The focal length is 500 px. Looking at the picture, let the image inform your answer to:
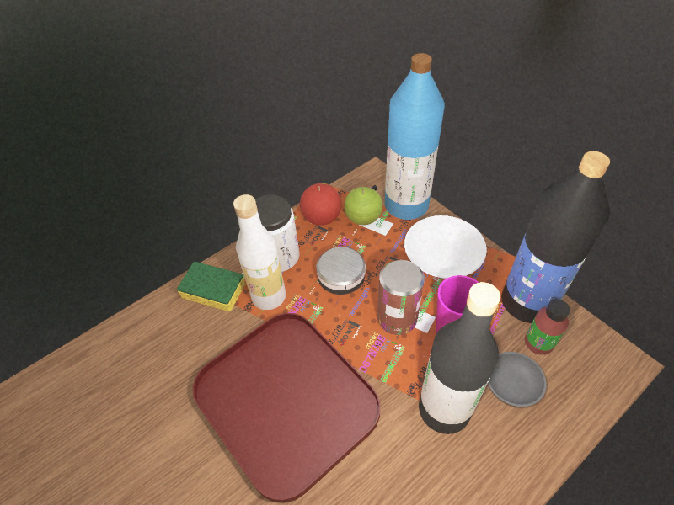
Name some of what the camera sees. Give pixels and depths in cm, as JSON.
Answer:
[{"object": "tray", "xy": [286, 406], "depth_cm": 74.1}, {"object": "bottle", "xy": [413, 141], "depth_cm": 81.7}, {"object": "bowl", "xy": [445, 247], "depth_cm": 91.5}]

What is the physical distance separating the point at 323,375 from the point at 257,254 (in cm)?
21.3

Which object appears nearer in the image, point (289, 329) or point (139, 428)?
point (139, 428)

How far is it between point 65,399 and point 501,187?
185.8cm

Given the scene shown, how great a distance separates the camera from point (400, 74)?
8.898 feet

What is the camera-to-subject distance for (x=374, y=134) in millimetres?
2406

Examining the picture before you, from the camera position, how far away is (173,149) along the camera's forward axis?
239.2cm

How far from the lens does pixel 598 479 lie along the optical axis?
1419mm

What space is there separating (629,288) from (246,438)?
5.335 ft

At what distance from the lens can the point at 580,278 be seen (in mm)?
1847

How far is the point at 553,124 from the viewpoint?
2403mm

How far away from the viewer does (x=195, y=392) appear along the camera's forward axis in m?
0.748

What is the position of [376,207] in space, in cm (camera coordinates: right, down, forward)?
(7.2, -8.3, 91.7)

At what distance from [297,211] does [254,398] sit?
38.7 cm

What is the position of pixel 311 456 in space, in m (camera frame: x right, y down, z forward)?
(-0.036, 0.284, 0.695)

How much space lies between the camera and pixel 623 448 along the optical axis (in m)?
1.469

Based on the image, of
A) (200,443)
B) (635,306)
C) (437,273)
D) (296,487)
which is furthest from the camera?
(635,306)

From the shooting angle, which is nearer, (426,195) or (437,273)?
(437,273)
